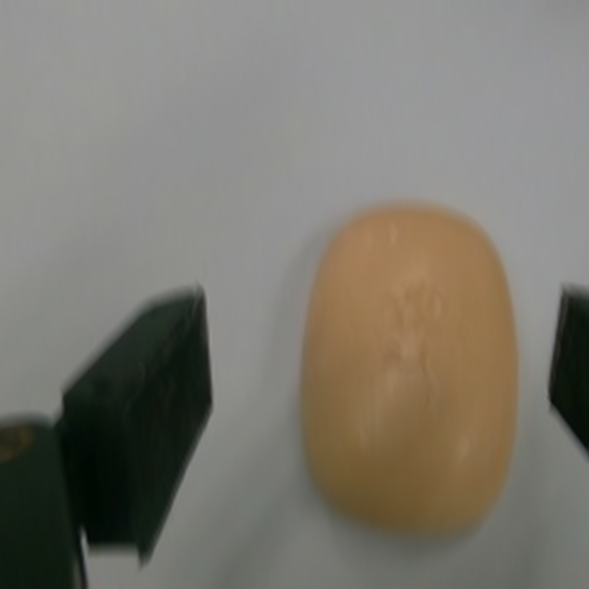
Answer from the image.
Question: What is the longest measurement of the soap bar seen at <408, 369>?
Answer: Approximately 0.088 m.

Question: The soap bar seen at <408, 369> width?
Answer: I'd estimate 0.056 m.

